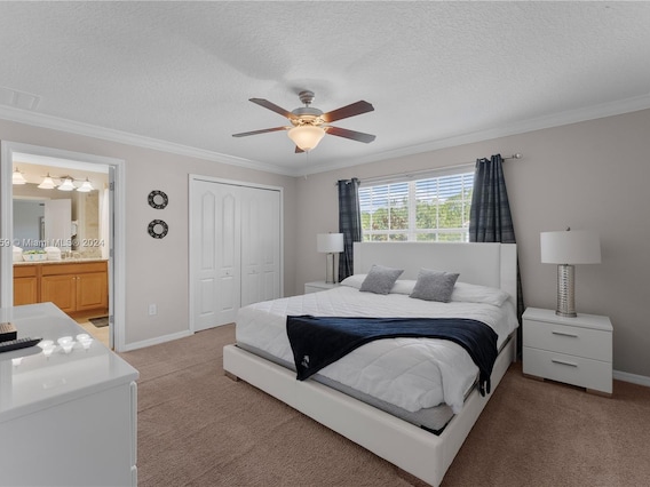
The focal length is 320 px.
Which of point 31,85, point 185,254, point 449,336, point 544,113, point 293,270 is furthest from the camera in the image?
point 293,270

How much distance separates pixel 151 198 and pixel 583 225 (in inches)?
185

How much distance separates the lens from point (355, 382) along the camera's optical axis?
2034 millimetres

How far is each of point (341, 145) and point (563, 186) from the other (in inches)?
97.5

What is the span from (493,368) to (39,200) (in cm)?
715

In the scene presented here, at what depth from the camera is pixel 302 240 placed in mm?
5733

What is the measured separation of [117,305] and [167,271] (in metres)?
0.68

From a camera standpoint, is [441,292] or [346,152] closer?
[441,292]

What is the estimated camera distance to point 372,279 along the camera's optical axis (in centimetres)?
384

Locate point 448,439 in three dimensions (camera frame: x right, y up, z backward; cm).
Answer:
(66, -105, -172)

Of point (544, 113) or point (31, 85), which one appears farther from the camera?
point (544, 113)

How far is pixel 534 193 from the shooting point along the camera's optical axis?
3.38 meters

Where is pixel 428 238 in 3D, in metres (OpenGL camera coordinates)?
(1.36, 0.07, -4.25)

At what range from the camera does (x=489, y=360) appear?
2.27 metres

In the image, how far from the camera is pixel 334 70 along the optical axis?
7.50ft

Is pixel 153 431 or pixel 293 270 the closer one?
pixel 153 431

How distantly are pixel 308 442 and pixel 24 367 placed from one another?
1.61m

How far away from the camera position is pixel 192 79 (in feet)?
8.01

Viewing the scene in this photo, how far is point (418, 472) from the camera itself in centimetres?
170

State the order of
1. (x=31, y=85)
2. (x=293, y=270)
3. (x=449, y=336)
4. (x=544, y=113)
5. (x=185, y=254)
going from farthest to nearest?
(x=293, y=270), (x=185, y=254), (x=544, y=113), (x=31, y=85), (x=449, y=336)

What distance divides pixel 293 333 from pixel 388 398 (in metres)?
0.85

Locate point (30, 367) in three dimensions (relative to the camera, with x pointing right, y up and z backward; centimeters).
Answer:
(-96, -40, -105)

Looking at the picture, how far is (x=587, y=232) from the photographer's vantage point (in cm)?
274
